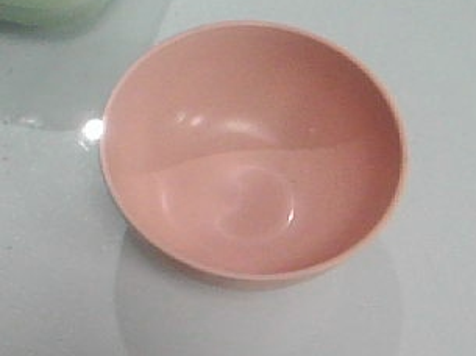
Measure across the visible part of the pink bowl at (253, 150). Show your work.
Physical size ≈ 13.2 cm
Edges: (102, 152), (404, 152)
Size in pixels = 404 − 102 = 302 px
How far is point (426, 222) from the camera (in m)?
0.384
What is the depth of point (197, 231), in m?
0.377
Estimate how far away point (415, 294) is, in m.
0.367
